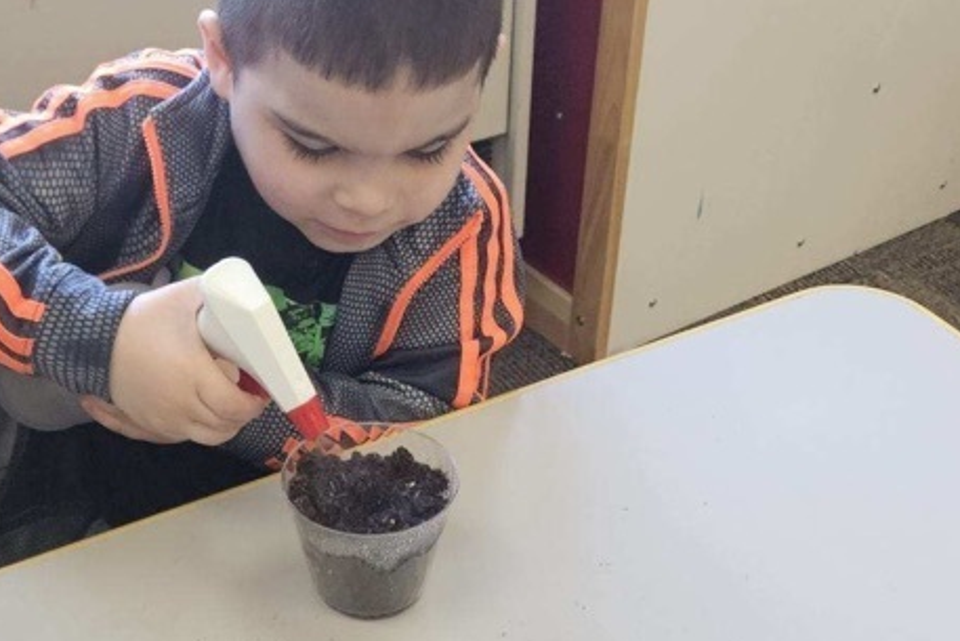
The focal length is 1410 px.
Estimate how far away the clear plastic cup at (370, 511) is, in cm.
70.6
